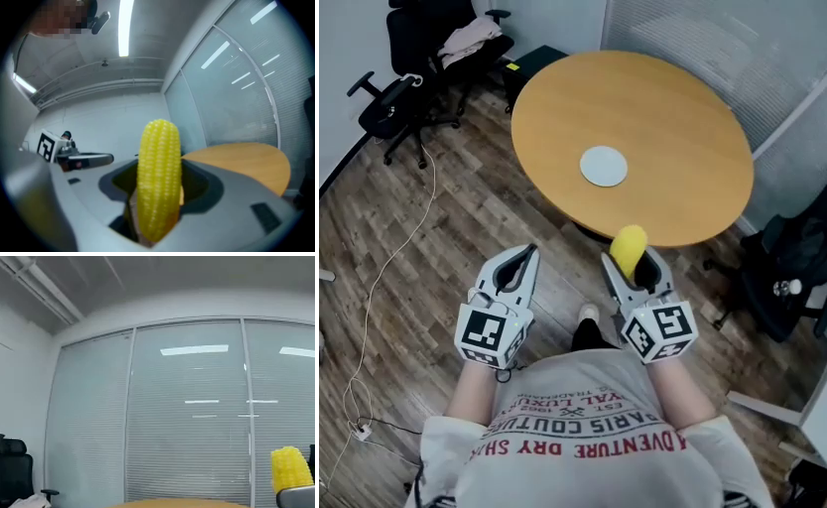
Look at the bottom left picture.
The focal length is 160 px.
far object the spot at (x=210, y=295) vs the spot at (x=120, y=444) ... spot at (x=210, y=295)
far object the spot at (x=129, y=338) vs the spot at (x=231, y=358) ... spot at (x=129, y=338)
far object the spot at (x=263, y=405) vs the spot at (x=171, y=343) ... spot at (x=171, y=343)
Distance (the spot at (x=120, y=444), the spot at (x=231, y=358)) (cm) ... 121
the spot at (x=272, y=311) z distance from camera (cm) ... 141
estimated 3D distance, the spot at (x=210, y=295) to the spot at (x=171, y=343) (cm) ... 72
